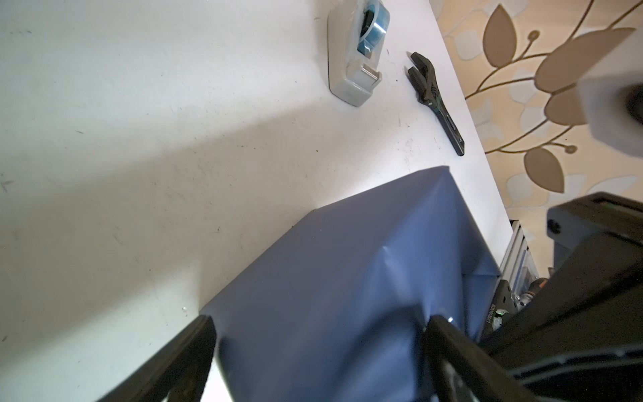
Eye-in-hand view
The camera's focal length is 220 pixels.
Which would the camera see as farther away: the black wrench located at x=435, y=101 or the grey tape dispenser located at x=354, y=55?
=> black wrench
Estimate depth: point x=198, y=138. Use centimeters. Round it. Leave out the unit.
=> 17
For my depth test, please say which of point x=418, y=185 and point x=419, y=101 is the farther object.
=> point x=419, y=101
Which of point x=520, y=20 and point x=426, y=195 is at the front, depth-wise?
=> point x=426, y=195
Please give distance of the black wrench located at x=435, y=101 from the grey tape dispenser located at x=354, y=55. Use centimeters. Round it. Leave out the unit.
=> 22
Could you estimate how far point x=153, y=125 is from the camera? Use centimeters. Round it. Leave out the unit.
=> 16
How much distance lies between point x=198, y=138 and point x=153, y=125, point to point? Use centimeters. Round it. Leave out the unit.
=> 3
